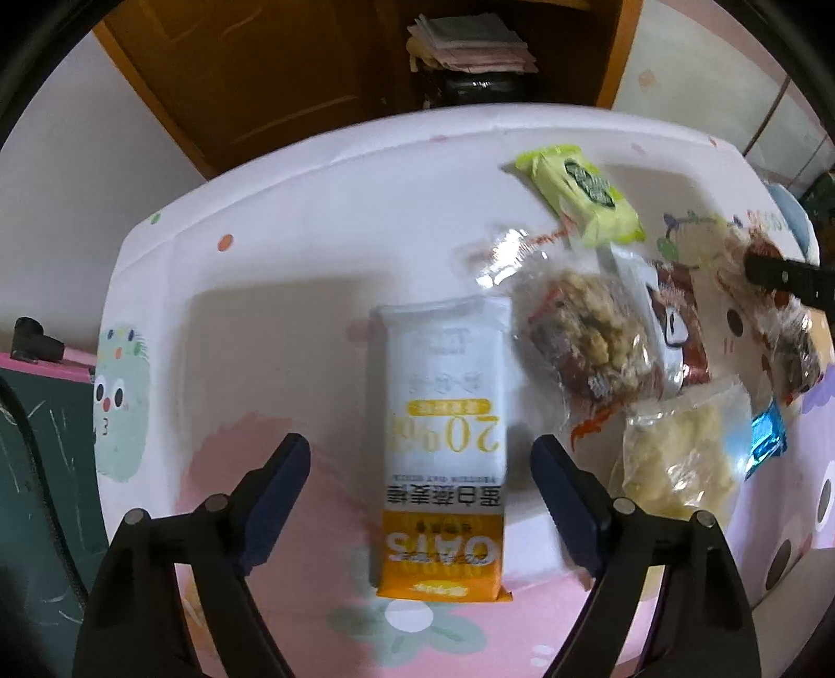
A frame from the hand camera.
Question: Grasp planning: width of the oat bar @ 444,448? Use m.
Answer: Best guess: 0.042 m.

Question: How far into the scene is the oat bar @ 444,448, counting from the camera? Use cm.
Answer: Approximately 10.5 cm.

